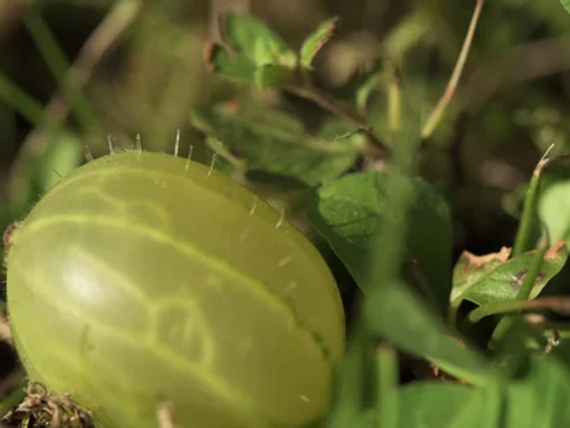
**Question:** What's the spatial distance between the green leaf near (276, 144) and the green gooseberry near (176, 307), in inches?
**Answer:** 1 in

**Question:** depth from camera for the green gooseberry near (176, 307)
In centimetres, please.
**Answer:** 7 cm

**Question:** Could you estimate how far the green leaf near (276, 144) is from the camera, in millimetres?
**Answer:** 97 mm

